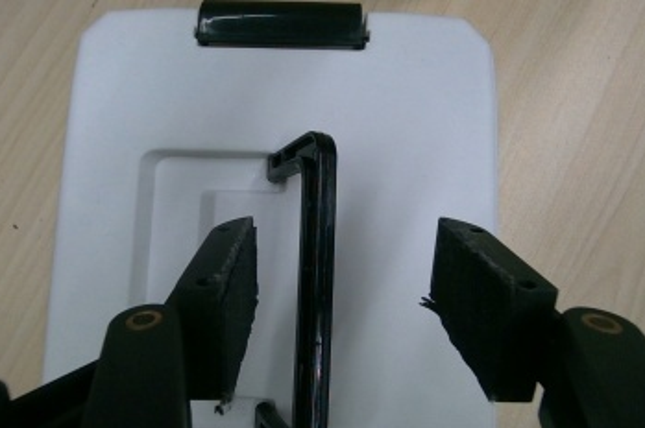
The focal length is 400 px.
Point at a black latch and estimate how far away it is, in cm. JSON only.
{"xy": [237, 23], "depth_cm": 16.0}
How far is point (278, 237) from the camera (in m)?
0.157
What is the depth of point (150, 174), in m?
0.161
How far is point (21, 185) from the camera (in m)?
0.189
